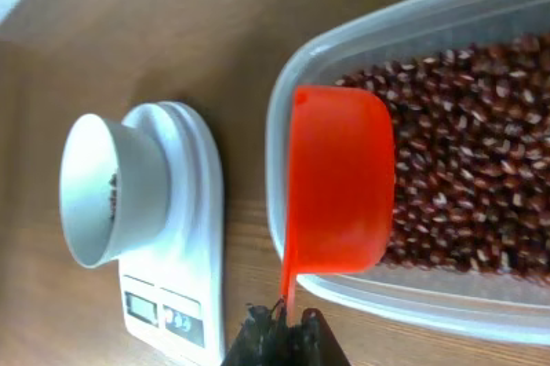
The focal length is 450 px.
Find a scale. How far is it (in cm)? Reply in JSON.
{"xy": [170, 270], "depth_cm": 37.8}
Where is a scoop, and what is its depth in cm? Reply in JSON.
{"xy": [342, 158], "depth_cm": 11.4}
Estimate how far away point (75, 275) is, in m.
0.60
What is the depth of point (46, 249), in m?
0.69
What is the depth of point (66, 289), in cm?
62.0
